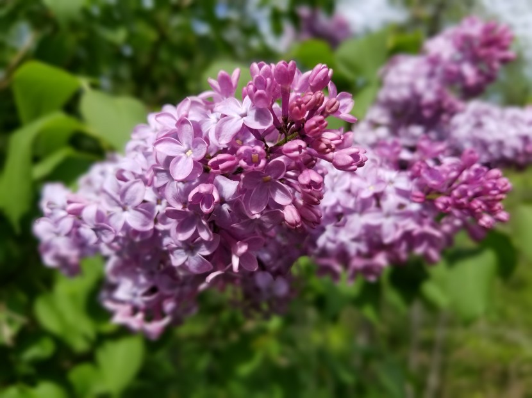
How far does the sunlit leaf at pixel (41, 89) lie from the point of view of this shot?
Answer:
13.9in
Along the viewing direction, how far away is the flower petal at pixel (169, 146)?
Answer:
8.9in
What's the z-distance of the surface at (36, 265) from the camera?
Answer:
17.0in
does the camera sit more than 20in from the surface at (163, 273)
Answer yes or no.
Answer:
no
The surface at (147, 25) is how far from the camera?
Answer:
20.3in
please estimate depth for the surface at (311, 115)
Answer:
8.9in
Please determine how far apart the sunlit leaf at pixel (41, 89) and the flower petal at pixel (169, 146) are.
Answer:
5.9in
